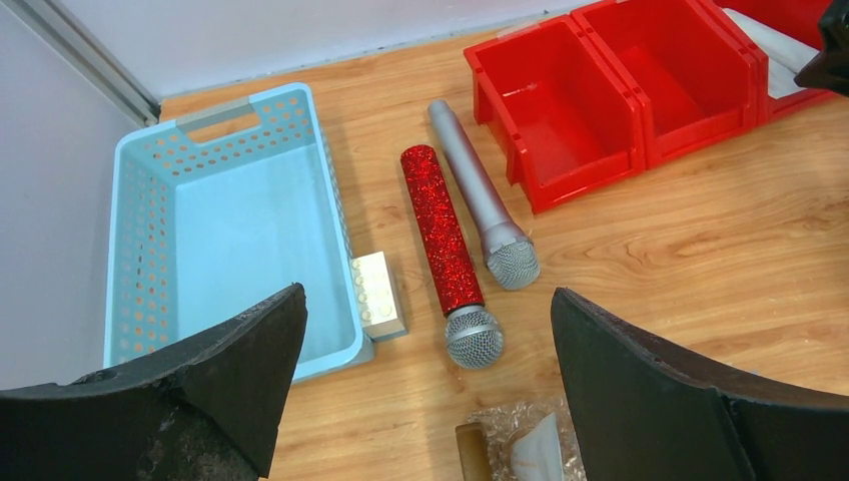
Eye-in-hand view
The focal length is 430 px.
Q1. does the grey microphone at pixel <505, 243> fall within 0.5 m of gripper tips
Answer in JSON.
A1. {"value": true}

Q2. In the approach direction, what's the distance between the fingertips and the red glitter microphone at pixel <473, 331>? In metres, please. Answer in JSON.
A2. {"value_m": 0.088}

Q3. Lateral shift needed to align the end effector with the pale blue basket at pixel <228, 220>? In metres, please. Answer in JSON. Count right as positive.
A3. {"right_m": -0.228}

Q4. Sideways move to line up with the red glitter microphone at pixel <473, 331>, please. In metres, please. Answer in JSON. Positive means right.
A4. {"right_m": 0.034}

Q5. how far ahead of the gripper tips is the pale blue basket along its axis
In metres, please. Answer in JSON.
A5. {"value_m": 0.244}

